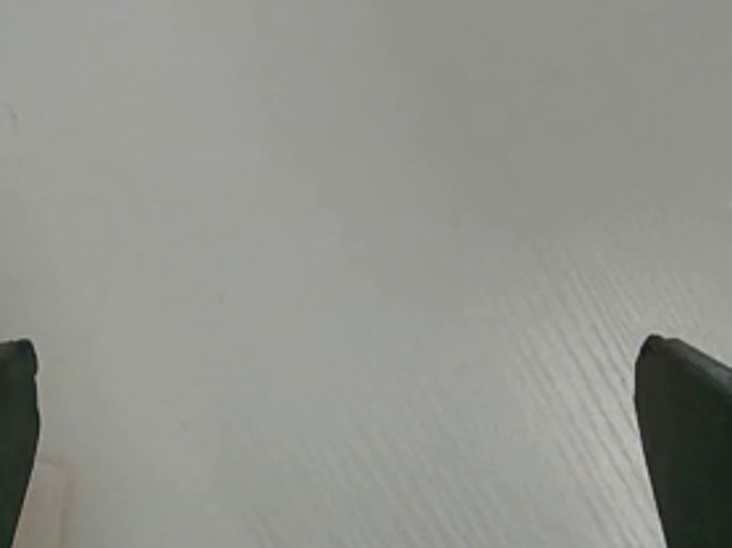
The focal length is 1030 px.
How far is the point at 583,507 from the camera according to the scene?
0.33 m

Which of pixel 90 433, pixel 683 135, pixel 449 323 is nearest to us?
pixel 90 433

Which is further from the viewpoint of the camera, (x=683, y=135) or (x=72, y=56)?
(x=683, y=135)

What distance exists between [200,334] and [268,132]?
6.9cm

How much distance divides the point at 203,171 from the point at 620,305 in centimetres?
14.4

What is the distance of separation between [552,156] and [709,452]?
0.23 m

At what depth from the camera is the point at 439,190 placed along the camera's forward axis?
339 millimetres

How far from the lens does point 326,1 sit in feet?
1.13

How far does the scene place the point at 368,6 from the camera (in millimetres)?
346

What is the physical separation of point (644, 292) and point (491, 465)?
0.08m

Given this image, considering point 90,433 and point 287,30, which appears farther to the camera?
point 287,30

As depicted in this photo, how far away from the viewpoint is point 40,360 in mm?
312

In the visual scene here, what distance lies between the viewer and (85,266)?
0.32m

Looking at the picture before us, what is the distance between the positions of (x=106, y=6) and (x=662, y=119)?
19.3cm

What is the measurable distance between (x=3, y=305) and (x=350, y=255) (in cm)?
10.9

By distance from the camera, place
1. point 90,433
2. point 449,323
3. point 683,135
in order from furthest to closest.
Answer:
1. point 683,135
2. point 449,323
3. point 90,433

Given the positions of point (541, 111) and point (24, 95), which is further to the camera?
point (541, 111)

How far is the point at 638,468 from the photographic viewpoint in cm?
33.4

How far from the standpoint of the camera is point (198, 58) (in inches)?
13.16

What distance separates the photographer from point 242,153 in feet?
1.09

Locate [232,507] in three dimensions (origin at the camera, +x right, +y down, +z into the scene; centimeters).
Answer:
(-4.1, 7.1, 31.3)

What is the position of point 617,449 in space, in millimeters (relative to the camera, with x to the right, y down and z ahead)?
(81, 56, 334)

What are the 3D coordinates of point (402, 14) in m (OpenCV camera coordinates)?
(0.012, -0.089, 0.347)
